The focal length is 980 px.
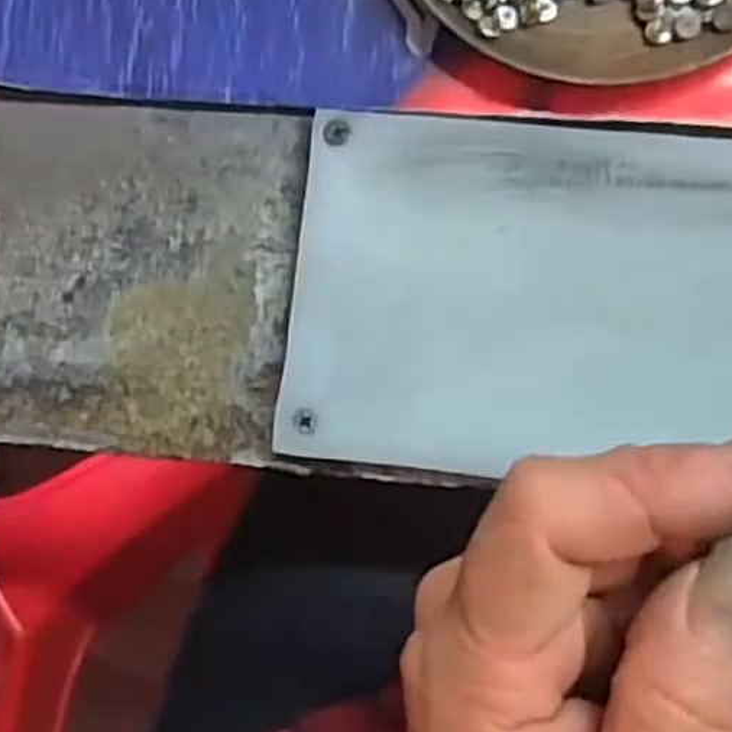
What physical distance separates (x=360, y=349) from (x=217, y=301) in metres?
0.047

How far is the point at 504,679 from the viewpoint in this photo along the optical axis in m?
0.176

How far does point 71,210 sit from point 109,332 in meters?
0.037

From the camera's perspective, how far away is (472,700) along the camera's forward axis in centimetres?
17.8

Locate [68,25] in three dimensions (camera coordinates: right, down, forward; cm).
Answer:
(-8.6, -9.9, 27.2)

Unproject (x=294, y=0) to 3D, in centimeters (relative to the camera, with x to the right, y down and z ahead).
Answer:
(-2.0, -10.2, 26.8)

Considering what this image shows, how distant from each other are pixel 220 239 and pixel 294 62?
0.175ft

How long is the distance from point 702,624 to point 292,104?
0.166 m

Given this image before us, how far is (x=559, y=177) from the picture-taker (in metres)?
0.257

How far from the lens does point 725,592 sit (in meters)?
0.179

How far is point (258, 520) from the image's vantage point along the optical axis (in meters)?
0.415

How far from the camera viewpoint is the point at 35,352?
0.917ft

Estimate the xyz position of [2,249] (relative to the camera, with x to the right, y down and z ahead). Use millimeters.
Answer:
(-107, -34, 278)

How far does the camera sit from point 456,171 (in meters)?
0.258

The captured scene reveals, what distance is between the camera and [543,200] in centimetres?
25.7

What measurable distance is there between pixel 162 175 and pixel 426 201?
0.077 meters

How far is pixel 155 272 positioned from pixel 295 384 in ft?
0.173

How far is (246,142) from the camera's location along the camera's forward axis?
0.896ft
